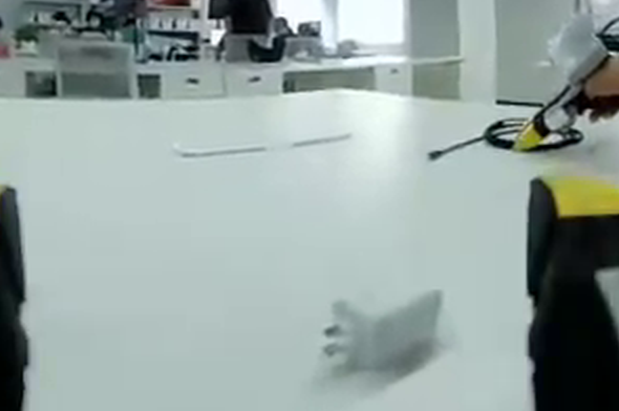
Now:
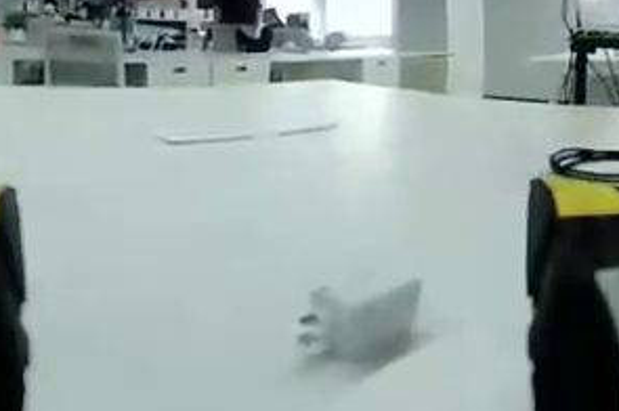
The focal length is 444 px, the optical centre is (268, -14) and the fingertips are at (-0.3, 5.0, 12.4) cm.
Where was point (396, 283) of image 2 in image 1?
[416, 294]
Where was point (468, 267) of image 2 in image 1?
[485, 276]
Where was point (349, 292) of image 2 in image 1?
[369, 304]
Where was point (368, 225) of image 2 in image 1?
[384, 235]
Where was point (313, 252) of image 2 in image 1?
[326, 261]
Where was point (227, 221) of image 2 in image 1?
[243, 233]
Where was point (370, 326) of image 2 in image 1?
[392, 337]
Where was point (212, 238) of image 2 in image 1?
[228, 250]
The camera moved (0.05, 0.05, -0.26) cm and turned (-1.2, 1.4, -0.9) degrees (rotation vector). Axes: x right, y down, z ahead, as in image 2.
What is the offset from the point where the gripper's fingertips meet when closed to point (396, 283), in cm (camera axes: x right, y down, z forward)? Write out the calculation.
Same point in image 1: (416, 294)
Lens distortion: too large to triangulate
Depth by eye ≈ 17.2 cm
Right of the camera ≈ 6.2 cm
Down from the camera ≈ 14.3 cm
From the fingertips = (right, down, depth) − fingertips = (6.2, 14.3, 17.2) − (-0.3, 5.0, 12.4) = (6.5, 9.3, 4.8) cm
Would the fingertips close on that exact spot? no
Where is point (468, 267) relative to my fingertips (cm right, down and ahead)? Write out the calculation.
Same point in image 1: (485, 276)
Lens distortion: too large to triangulate
Depth by eye ≈ 23.0 cm
Right of the camera ≈ 13.4 cm
Down from the camera ≈ 18.8 cm
From the fingertips = (right, down, depth) − fingertips = (13.4, 18.8, 23.0) − (-0.3, 5.0, 12.4) = (13.7, 13.8, 10.6) cm
Would the fingertips close on that exact spot? no
